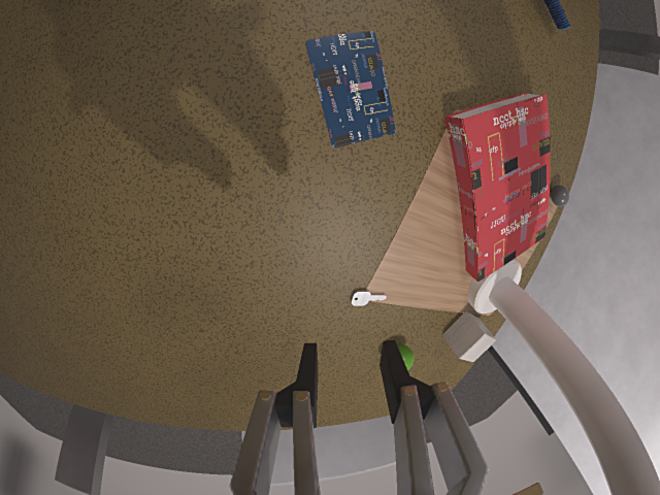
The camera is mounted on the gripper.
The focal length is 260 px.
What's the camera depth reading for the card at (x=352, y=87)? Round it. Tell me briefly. Roughly 17 centimetres.
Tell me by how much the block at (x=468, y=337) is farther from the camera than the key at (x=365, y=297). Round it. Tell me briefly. Roughly 4 centimetres.
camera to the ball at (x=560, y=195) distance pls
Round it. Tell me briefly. Looks like 25 centimetres.
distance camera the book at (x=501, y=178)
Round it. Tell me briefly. About 21 centimetres.
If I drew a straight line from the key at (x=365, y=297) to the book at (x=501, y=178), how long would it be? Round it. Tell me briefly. 18 centimetres
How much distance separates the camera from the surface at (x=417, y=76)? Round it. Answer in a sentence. The depth is 17 centimetres.
